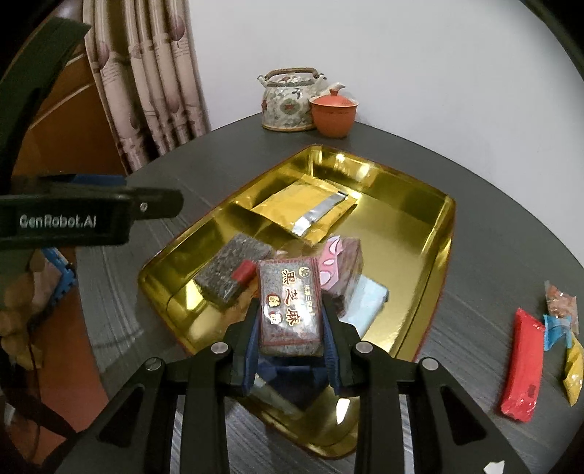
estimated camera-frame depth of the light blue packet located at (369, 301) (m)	0.150
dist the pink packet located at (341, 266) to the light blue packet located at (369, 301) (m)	0.039
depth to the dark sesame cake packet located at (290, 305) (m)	0.104
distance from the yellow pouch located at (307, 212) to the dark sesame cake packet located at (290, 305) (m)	0.122
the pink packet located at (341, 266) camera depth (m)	0.135
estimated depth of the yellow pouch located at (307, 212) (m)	0.209
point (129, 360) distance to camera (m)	0.135
